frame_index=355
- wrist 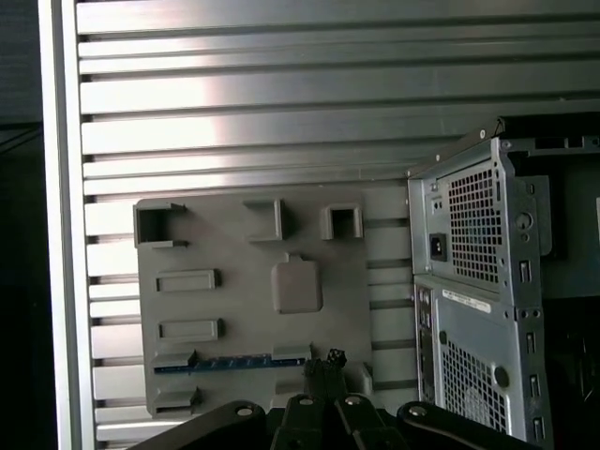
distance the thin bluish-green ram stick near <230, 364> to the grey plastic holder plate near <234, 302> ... 2.2 inches.
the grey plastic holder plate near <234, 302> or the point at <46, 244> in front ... The grey plastic holder plate near <234, 302>.
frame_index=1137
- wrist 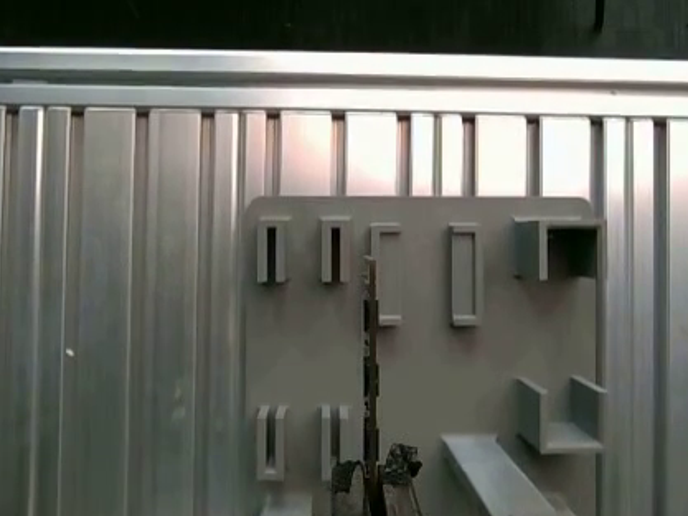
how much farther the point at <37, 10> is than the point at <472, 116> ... 29.9 inches.
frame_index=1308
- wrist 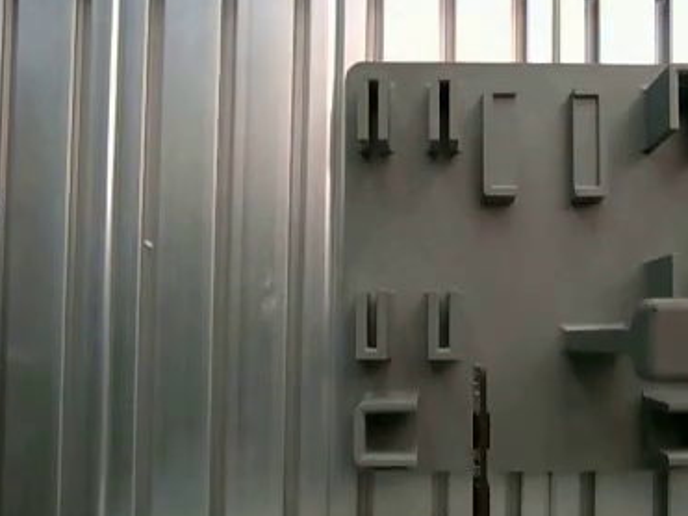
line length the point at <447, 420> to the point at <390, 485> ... 1.8 inches.
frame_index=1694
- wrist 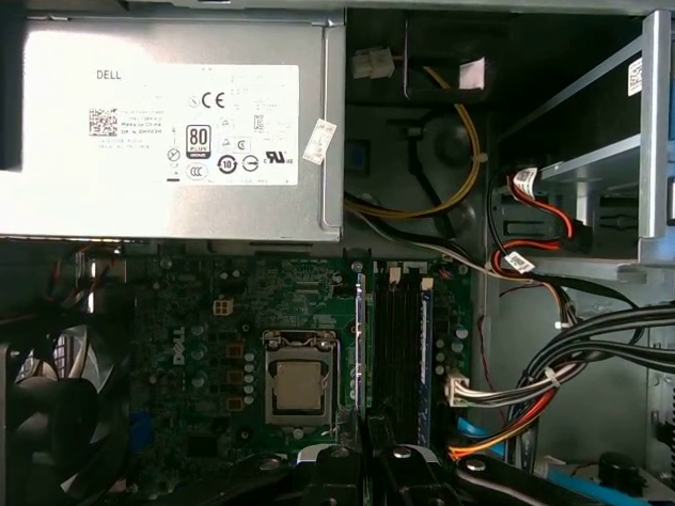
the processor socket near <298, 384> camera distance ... 11.2 inches.
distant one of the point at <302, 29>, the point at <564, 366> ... The point at <564, 366>.
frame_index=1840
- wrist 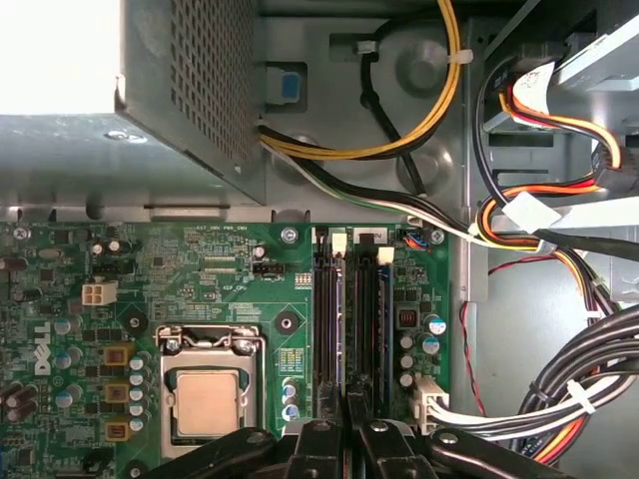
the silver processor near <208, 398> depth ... 7.4 inches.
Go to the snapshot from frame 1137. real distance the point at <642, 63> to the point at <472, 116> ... 4.3 inches.
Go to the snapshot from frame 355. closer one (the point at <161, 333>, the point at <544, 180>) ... The point at <544, 180>.
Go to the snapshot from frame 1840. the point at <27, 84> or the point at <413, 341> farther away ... The point at <413, 341>.
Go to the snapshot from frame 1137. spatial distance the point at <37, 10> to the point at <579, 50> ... 39.8 inches.
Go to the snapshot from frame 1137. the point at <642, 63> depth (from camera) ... 15.6 inches.
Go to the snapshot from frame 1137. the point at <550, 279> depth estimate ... 15.5 inches.
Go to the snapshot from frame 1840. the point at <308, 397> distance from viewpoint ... 7.6 inches.
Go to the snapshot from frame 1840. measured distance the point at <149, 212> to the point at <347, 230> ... 3.9 inches.
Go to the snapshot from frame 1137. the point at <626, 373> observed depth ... 15.8 inches.
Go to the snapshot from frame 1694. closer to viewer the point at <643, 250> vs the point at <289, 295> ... The point at <643, 250>.
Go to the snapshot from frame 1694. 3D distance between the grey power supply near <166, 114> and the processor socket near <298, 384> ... 7.7 inches.
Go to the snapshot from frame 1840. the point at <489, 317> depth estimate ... 8.2 inches.
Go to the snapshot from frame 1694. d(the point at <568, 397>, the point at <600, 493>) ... 2.8 inches.
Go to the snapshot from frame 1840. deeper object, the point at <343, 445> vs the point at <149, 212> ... The point at <149, 212>.
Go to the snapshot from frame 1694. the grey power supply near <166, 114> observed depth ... 5.9 inches.
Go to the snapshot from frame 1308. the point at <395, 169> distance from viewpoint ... 15.6 inches.
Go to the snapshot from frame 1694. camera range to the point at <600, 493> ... 10.1 inches.
